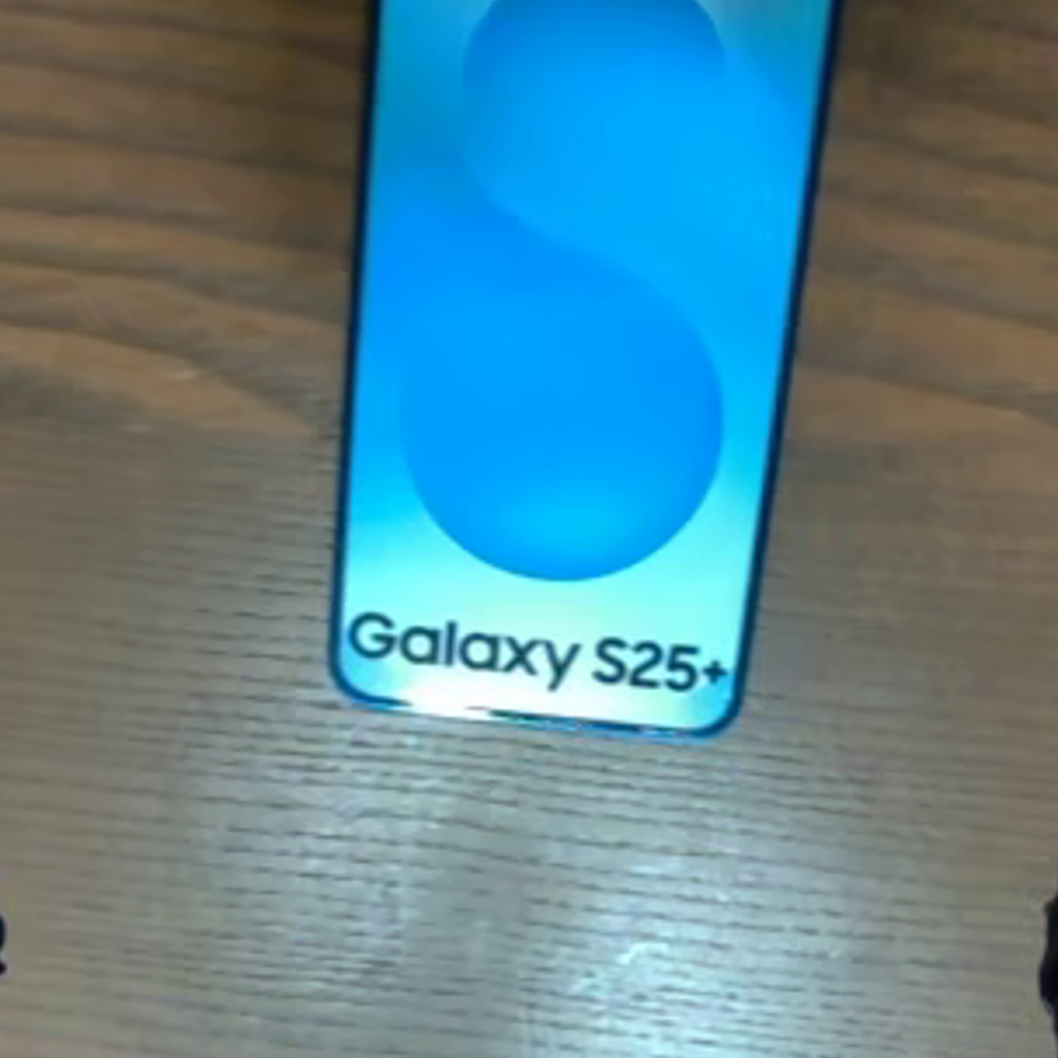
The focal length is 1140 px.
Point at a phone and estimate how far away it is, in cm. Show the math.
Position in the image: (600, 8)
Opposite edges: (356, 280), (793, 311)
Apparent size = √((793 − 356)² + (311 − 280)²) = 438 px
Physical size ≈ 7.3 cm
Depth = focal length × physical size / apparent size = 1140 × 7.3 / 438 = 19.0 cm
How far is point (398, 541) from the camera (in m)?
0.199
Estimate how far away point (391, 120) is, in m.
0.184
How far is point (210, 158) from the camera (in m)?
0.194
